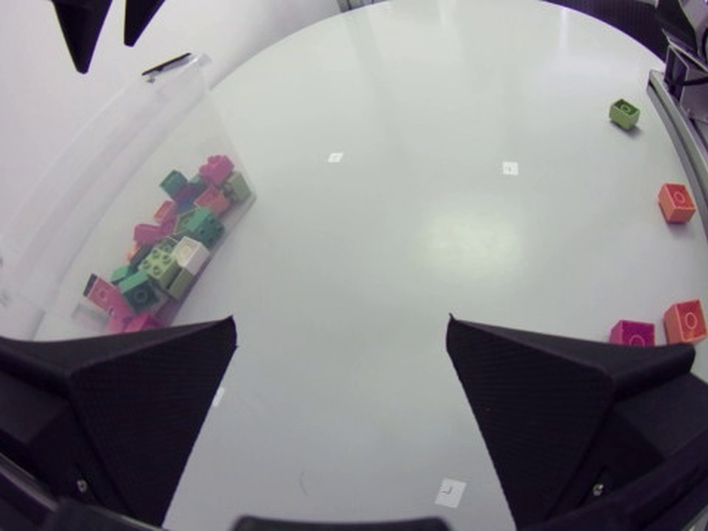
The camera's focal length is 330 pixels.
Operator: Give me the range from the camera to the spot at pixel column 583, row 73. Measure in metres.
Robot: About 0.347 m.
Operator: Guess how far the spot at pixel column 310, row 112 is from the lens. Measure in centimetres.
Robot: 45.0 cm, roughly.
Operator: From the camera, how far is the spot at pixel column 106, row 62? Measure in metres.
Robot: That's 0.427 m.
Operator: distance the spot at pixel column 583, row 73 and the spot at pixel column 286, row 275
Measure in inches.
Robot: My estimate is 19.6 in.
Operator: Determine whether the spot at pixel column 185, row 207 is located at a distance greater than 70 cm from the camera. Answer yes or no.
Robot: no
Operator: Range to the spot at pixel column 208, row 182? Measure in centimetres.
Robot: Roughly 30.3 cm from the viewpoint.
